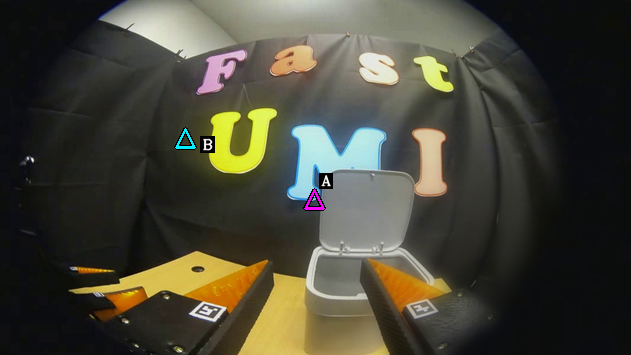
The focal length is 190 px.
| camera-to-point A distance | 66.8 cm |
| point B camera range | 70.3 cm |
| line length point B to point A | 66.3 cm |
